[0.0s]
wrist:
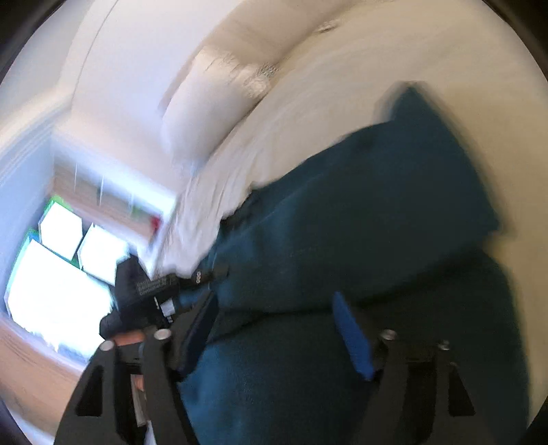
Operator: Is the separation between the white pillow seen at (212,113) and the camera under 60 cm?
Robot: No
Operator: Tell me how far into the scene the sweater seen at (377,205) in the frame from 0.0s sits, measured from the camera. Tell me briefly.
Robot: Maybe 14.4 cm.
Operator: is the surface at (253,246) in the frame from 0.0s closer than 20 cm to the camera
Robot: No
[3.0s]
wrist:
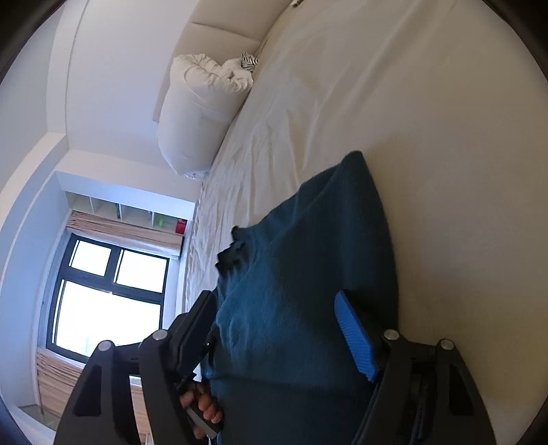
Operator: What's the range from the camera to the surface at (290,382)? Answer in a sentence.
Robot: I'd say 13.6 cm.
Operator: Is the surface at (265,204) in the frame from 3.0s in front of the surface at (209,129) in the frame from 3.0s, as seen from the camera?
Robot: Yes
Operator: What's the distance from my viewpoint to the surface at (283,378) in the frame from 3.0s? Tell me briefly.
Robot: Estimated at 14.6 cm.
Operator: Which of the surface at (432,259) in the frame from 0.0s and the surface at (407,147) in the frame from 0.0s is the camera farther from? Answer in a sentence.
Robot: That's the surface at (407,147) in the frame from 0.0s.
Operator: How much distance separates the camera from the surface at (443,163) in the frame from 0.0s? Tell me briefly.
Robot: Approximately 11.1 cm.
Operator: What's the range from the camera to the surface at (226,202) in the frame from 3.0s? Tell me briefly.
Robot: About 52.5 cm.
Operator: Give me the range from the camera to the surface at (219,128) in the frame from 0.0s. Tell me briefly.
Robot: 97.9 cm or so.
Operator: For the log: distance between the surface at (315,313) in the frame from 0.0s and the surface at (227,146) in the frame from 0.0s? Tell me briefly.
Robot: Estimated: 88.7 cm.
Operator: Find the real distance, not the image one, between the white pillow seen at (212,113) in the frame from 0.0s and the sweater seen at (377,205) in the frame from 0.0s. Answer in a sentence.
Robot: It comes to 104.5 cm.
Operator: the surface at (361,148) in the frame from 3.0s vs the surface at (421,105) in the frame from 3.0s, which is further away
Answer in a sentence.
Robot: It would be the surface at (361,148) in the frame from 3.0s.
